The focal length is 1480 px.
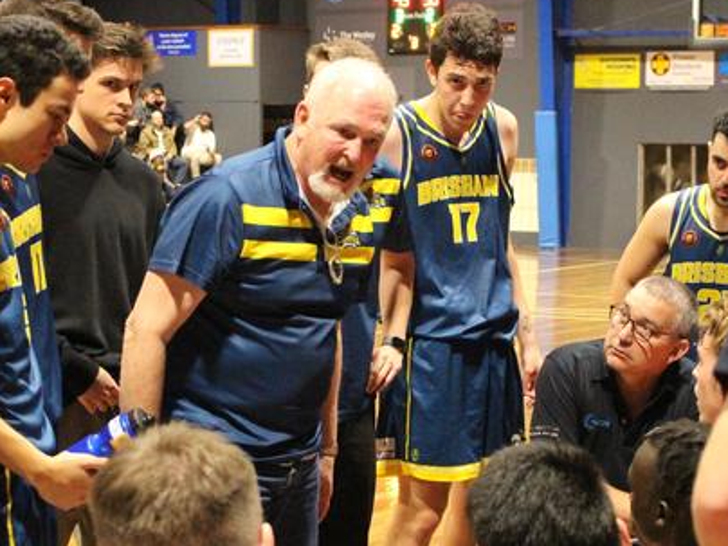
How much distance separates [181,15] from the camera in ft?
80.5

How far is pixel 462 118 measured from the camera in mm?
5190

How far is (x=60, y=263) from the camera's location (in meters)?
4.28

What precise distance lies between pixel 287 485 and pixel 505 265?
1.75 m

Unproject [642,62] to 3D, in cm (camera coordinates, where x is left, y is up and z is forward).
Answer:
(-382, 289, 2039)

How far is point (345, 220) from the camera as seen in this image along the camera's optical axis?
3.79 metres

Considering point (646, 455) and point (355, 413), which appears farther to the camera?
point (355, 413)

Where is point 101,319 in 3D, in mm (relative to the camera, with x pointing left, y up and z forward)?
(769, -137, 4346)

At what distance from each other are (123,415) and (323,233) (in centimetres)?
78

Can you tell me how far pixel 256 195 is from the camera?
3615 millimetres

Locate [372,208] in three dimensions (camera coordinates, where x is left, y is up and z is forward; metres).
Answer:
(-0.03, 0.21, 4.87)

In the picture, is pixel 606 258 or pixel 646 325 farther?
pixel 606 258

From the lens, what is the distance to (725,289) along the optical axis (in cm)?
526

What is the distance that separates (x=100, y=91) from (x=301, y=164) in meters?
0.97

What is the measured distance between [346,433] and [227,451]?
9.47 ft

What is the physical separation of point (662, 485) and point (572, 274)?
15001mm

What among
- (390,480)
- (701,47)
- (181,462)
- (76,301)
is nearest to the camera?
(181,462)

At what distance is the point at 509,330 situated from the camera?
17.4ft

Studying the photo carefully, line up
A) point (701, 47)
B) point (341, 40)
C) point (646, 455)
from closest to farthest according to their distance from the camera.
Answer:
point (646, 455) → point (341, 40) → point (701, 47)

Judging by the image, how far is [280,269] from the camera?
364 cm

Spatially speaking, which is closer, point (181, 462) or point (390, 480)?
point (181, 462)

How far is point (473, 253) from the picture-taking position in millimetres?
5218

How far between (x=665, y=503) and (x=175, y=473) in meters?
1.34
